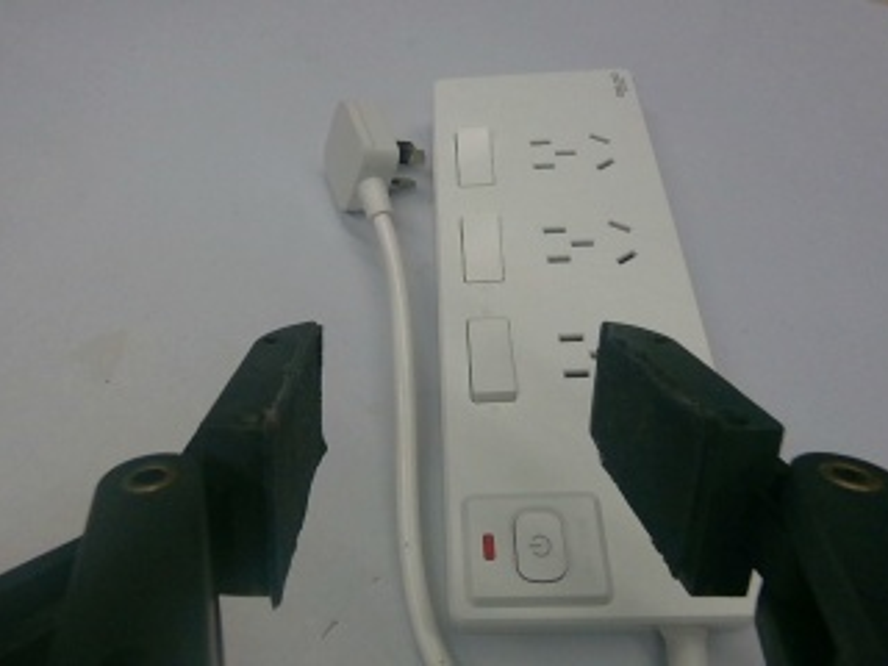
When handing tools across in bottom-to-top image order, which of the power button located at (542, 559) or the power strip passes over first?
the power button
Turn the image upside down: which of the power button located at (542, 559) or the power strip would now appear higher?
the power button
